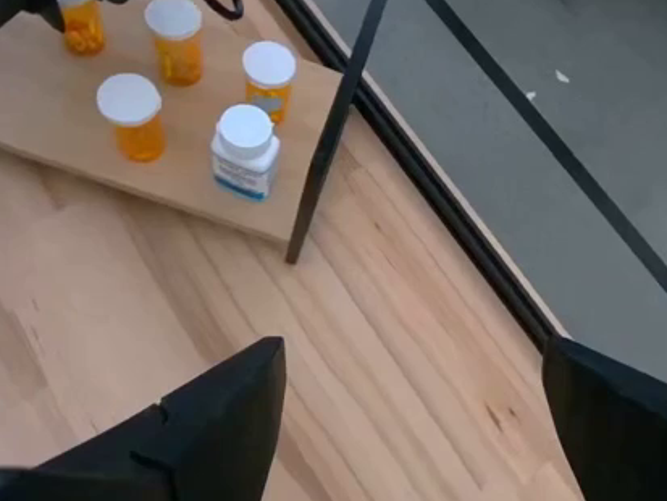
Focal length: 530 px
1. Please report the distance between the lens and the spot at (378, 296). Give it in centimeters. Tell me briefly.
The camera sees the spot at (378, 296) at a depth of 50.9 cm.
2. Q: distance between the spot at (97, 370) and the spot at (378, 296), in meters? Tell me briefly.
Taking depth into account, the spot at (97, 370) and the spot at (378, 296) are 0.253 m apart.
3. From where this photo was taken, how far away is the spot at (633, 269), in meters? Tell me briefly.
Along the camera's viewing axis, the spot at (633, 269) is 1.604 m out.
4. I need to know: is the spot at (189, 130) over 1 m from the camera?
no
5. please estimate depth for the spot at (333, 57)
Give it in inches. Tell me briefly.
Seen from the camera, the spot at (333, 57) lies at a depth of 23.4 in.
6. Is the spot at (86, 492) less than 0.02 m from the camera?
no
